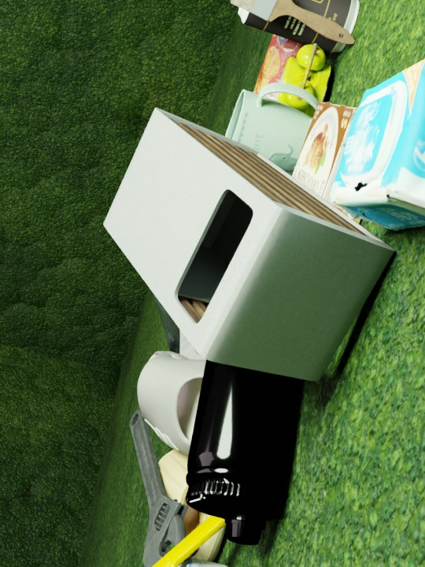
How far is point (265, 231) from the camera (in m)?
0.53
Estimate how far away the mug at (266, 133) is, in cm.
81.3
